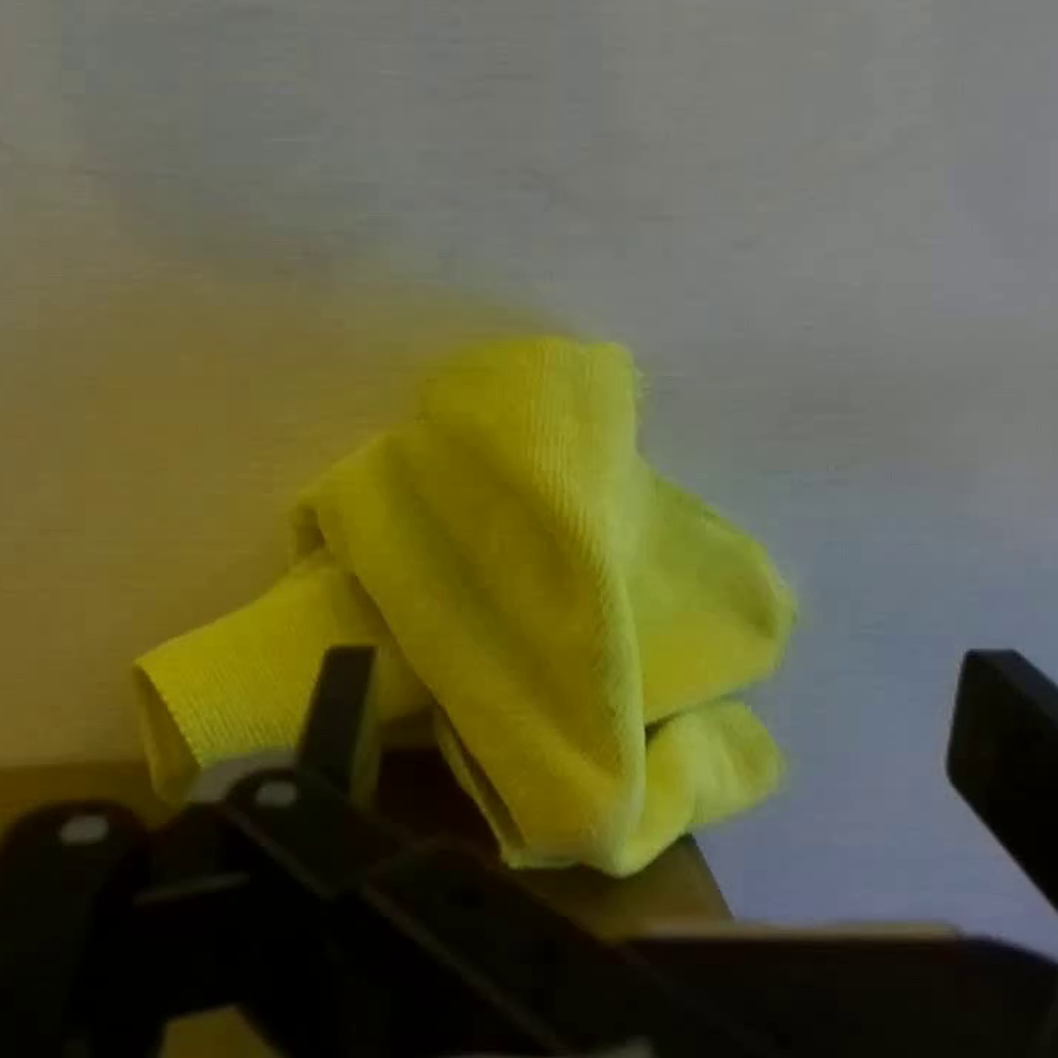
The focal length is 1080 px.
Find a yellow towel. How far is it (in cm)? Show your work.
Location: (569, 607)
Edge pixels: (326, 475), (591, 865)
Size in pixels = sqrt((591 - 326)^2 + (865 - 475)^2) = 472 px
True size ≈ 12.9 cm
Depth = focal length * true size / size in pixels = 1080 * 12.9 / 472 = 29.5 cm
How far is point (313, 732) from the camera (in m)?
0.13
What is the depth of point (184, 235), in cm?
30.7
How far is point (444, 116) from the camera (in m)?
0.30
